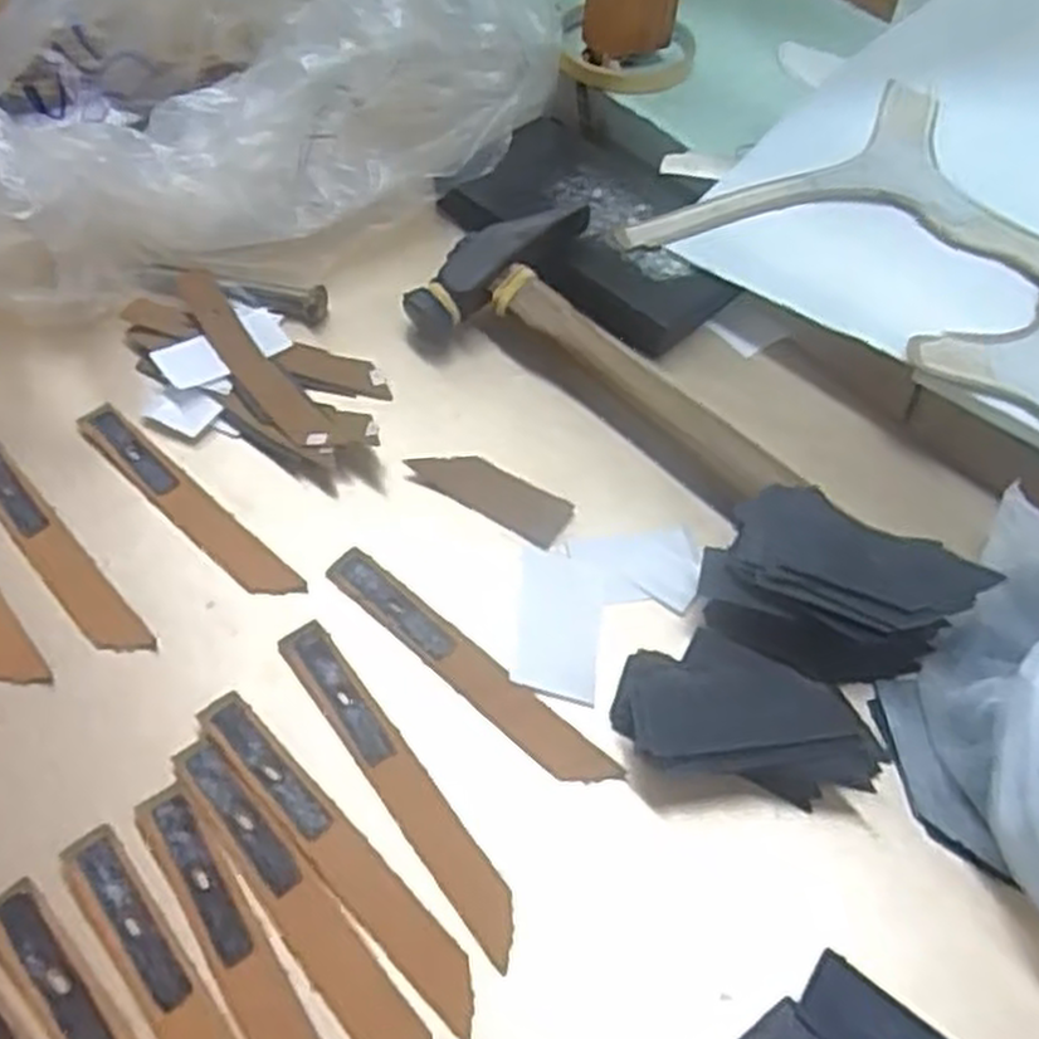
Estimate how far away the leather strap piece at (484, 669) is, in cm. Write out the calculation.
Edges: (336, 560), (600, 782)
Actual span: about 12.2 cm
Span in the image = sqrt((600 - 336)^2 + (782 - 560)^2) = 345 px
Focal length: about 990 px
Depth = focal length * actual span / span in the image = 990 * 12.2 / 345 = 35.0 cm
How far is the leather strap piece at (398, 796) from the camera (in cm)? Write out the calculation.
Edges: (297, 630), (513, 944)
Actual span: about 12.4 cm
Span in the image = sqrt((513 - 297)^2 + (944 - 630)^2) = 381 px
Depth = focal length * actual span / span in the image = 990 * 12.4 / 381 = 32.2 cm
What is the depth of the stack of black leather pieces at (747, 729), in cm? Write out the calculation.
Edges: (623, 669), (872, 789)
Actual span: about 9.1 cm
Span in the image = sqrt((872 - 623)^2 + (789 - 669)^2) = 276 px
Depth = focal length * actual span / span in the image = 990 * 9.1 / 276 = 32.6 cm
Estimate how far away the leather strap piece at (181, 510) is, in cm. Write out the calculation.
Edges: (87, 414), (285, 594)
Actual span: about 10.6 cm
Span in the image = sqrt((285 - 87)^2 + (594 - 414)^2) = 268 px
Depth = focal length * actual span / span in the image = 990 * 10.6 / 268 = 39.2 cm
